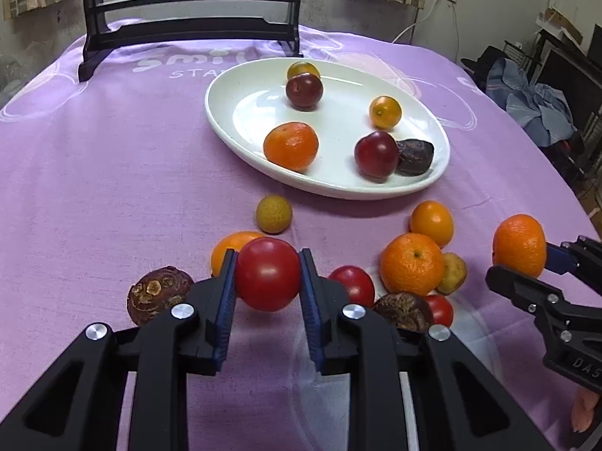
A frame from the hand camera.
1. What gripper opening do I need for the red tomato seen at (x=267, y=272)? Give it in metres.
Edge to edge, the red tomato seen at (x=267, y=272) spans 0.025 m.
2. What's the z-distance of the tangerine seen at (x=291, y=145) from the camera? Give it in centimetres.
From the viewpoint of this photo, the tangerine seen at (x=291, y=145) is 20.9 cm away.
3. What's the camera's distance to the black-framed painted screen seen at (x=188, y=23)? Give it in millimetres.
Relative to the camera, the black-framed painted screen seen at (x=188, y=23) sits at a depth of 400 mm.
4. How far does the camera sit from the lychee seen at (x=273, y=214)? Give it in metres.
Along the camera's viewing axis, the lychee seen at (x=273, y=214) is 0.188 m out.
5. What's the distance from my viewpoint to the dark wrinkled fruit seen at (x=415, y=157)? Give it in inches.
Seen from the camera, the dark wrinkled fruit seen at (x=415, y=157) lies at a depth of 8.9 in.
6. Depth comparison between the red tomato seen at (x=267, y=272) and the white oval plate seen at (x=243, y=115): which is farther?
Of the red tomato seen at (x=267, y=272) and the white oval plate seen at (x=243, y=115), the one farther from the camera is the white oval plate.
